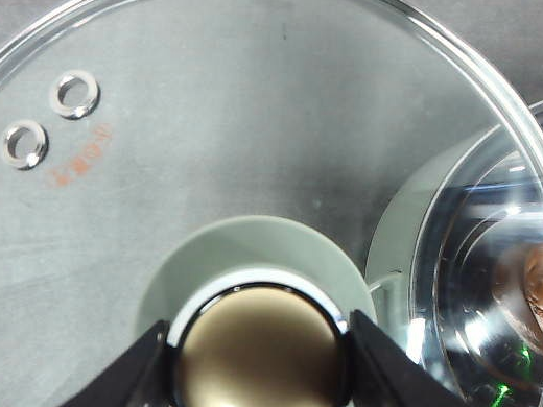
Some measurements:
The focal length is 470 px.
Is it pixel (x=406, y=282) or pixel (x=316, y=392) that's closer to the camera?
pixel (x=316, y=392)
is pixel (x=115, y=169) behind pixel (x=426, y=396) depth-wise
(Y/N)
Y.
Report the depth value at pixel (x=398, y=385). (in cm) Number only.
7.4
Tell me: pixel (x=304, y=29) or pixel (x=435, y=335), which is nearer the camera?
pixel (x=435, y=335)
